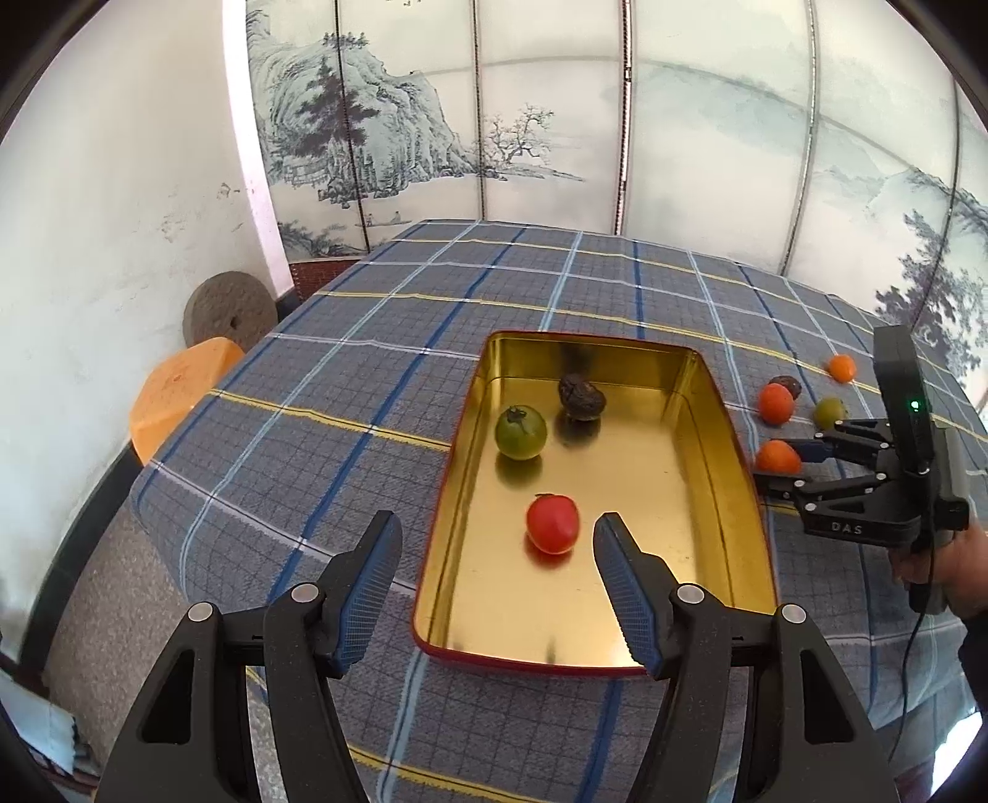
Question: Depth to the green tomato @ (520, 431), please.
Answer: 0.239m.

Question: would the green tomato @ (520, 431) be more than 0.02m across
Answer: Yes.

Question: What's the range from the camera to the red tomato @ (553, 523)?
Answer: 0.198m, roughly.

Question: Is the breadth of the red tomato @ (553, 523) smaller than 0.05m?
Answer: Yes.

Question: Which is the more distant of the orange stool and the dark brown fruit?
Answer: The orange stool is further away.

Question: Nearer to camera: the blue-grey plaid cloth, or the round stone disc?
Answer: That's the blue-grey plaid cloth.

